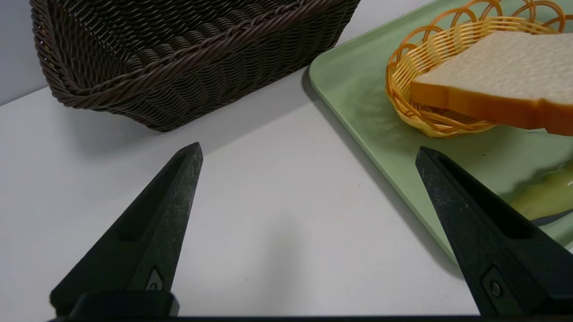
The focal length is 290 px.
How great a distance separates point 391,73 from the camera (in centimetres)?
24.1

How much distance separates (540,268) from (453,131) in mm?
179

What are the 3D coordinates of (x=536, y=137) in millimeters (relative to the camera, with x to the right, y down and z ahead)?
(224, -22, 255)

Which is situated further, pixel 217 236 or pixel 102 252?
pixel 217 236

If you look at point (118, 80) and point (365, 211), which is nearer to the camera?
point (118, 80)

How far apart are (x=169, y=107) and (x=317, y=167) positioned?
0.482ft

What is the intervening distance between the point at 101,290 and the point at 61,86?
0.218m

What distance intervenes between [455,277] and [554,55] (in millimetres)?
175

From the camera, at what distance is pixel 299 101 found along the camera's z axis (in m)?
0.308

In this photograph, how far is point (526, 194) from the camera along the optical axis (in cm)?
21.0

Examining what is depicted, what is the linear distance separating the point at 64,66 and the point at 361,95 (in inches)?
10.33

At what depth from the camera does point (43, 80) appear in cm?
36.3

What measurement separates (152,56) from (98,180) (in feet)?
0.528

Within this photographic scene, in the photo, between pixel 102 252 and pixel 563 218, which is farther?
pixel 563 218

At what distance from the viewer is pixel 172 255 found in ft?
0.290

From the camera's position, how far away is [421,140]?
26.7 cm

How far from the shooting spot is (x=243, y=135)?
296mm

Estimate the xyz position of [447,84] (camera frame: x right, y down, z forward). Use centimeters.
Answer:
(12.8, -6.1, 22.6)

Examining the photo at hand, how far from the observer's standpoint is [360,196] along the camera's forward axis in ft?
0.821

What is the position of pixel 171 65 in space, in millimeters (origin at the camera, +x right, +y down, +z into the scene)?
(-84, -71, 209)

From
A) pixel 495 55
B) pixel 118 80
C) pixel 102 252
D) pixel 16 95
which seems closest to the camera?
pixel 102 252

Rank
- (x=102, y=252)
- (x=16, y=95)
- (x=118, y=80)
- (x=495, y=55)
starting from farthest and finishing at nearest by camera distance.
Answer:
(x=16, y=95), (x=495, y=55), (x=118, y=80), (x=102, y=252)

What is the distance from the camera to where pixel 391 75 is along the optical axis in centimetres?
24.4
